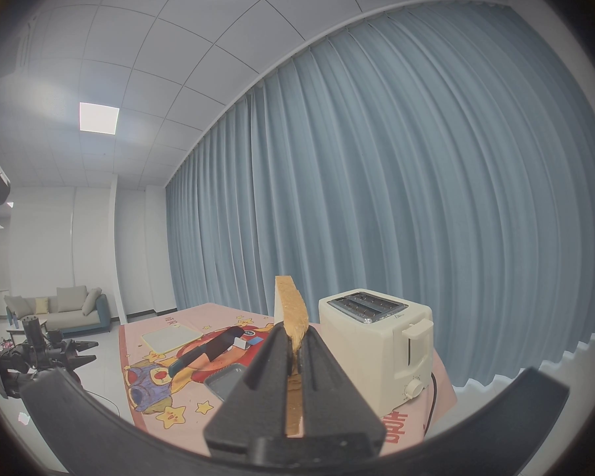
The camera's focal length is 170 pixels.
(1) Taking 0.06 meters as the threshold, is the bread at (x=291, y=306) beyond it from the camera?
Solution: yes
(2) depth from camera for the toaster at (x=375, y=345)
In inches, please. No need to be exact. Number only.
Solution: 8
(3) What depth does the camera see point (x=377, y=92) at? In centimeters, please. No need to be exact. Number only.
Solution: 83
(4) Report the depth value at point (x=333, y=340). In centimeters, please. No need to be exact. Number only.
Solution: 30
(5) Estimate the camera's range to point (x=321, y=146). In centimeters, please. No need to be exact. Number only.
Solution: 109
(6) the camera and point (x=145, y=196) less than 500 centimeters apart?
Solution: yes
